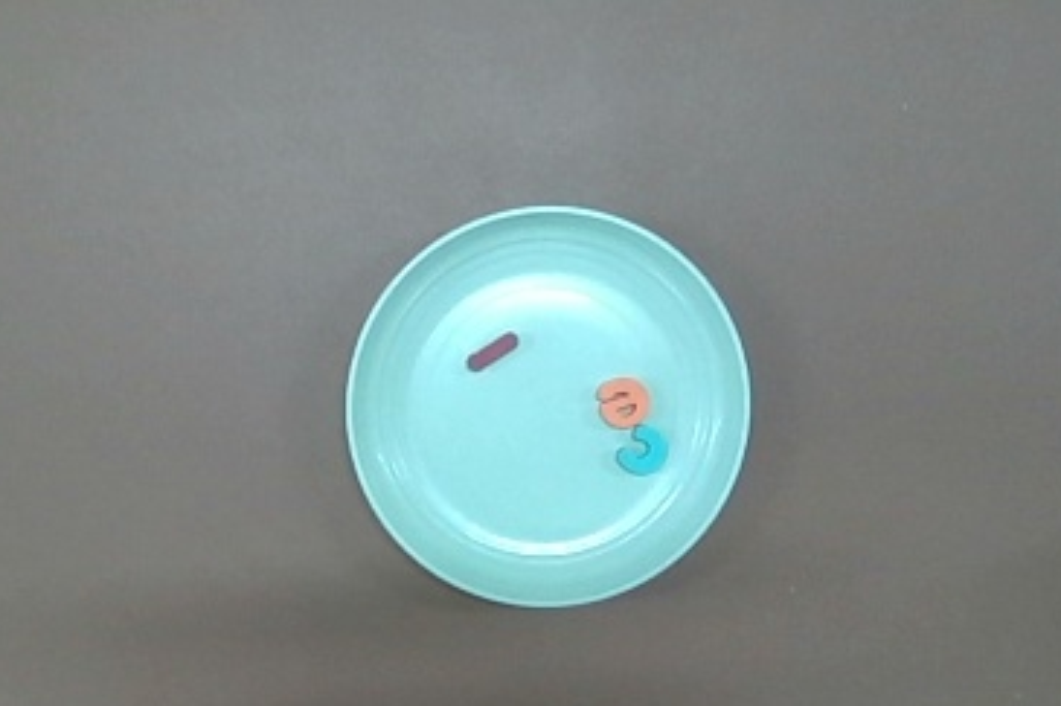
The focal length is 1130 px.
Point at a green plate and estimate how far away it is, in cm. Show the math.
Pixel: (483, 445)
Opposite edges: (347, 406), (748, 406)
Span in pixels = 748 - 347 = 401 px
Real span: about 19.7 cm
Distance = focal length * real span / span in pixels = 1130 * 19.7 / 401 = 55.5 cm
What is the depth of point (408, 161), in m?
0.56
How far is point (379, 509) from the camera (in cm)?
56.3
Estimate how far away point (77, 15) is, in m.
0.56
